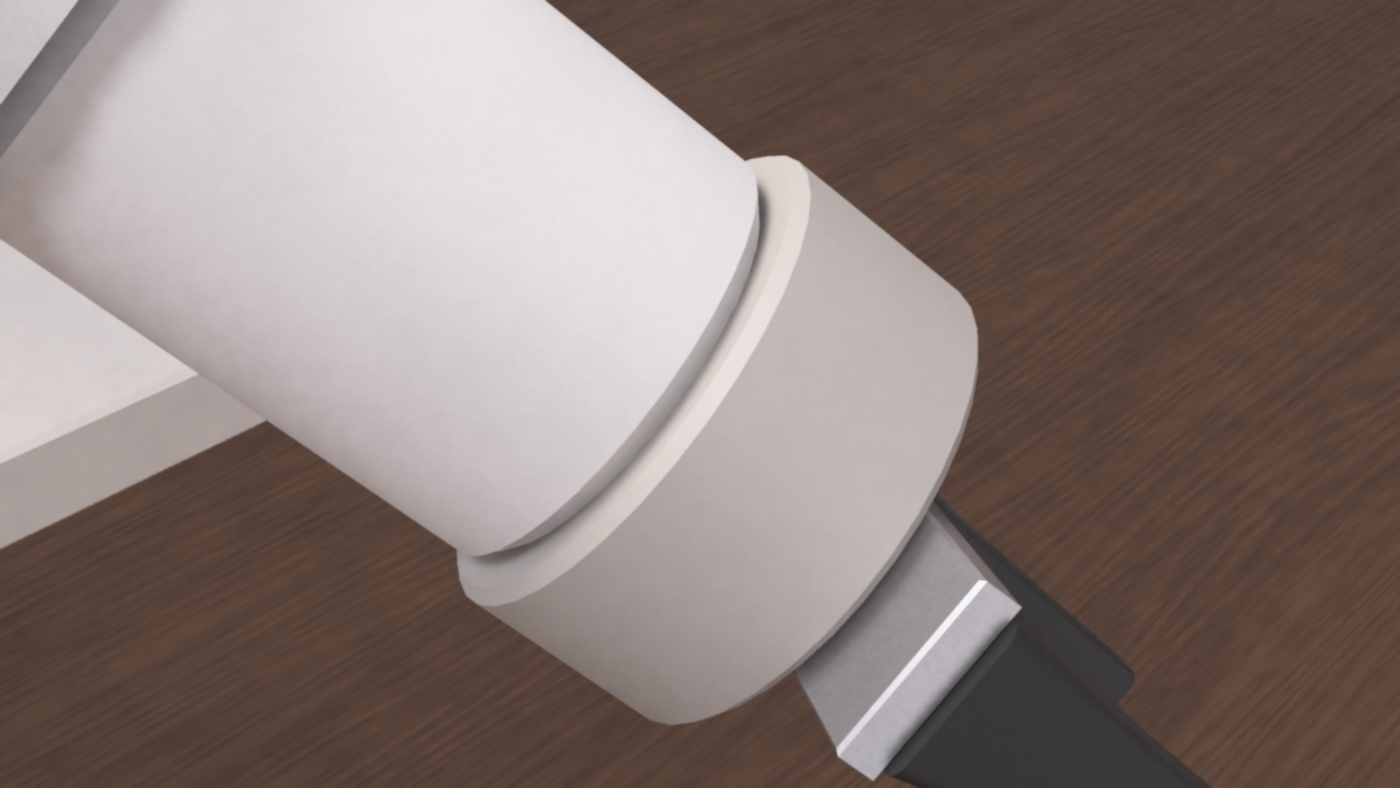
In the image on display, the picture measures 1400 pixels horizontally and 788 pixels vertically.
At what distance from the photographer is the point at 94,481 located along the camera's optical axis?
1.908 feet

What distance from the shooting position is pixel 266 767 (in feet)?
5.21

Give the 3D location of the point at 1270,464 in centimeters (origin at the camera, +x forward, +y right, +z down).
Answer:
(204.4, 56.2, 6.9)

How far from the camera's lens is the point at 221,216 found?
8.17 inches

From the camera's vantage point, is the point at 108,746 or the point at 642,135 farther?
the point at 108,746

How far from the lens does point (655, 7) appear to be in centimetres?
298.9

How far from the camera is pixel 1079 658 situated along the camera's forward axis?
12.07 inches

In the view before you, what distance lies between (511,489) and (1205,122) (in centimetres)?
264.9

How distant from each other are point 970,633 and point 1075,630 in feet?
0.31

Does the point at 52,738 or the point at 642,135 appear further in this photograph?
the point at 52,738

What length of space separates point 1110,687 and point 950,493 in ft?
5.47

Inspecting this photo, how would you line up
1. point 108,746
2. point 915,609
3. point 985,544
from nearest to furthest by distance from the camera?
point 915,609, point 985,544, point 108,746

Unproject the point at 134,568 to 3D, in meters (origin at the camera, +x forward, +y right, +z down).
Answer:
(1.791, -0.488, 0.151)

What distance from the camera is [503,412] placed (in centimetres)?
21.9

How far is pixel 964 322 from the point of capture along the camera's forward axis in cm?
24.3

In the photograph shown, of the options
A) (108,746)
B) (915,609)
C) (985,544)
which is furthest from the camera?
(108,746)

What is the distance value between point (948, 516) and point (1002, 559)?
0.01 meters

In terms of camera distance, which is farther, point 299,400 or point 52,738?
point 52,738

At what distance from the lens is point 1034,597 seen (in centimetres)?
30.2

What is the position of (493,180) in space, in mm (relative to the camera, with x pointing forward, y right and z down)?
(213, -21, -22)

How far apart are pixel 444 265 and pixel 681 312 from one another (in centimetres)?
2.6

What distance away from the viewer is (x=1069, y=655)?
1.004 feet

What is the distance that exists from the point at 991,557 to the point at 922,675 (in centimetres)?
8.7
